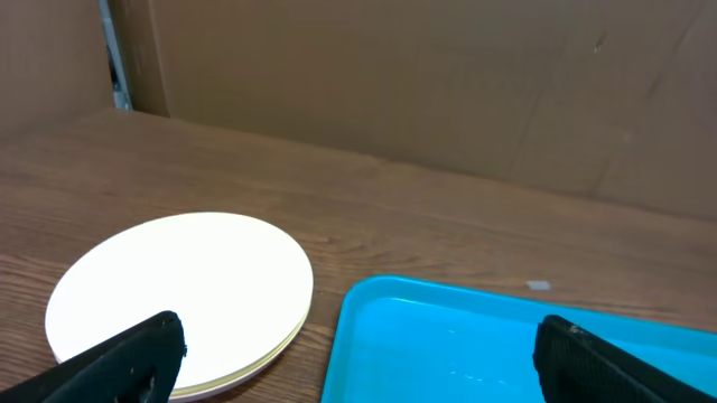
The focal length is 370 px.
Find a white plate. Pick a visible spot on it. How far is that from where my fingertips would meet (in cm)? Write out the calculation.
Where the fingertips would meet: at (357, 331), depth ≈ 9.5 cm
White plate: at (213, 266), depth ≈ 33.4 cm
Forward = object depth - fingertip depth = 33.4 - 9.5 = 23.9 cm
Right of the fingertips ≈ -13.5 cm
Down from the fingertips ≈ 2.6 cm
Straight-line distance = √(forward² + right² + down²) = √(23.9² + (-13.5)² + 2.6²) = 27.6 cm
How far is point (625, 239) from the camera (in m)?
0.499
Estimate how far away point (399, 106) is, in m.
0.583
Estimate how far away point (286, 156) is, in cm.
57.1
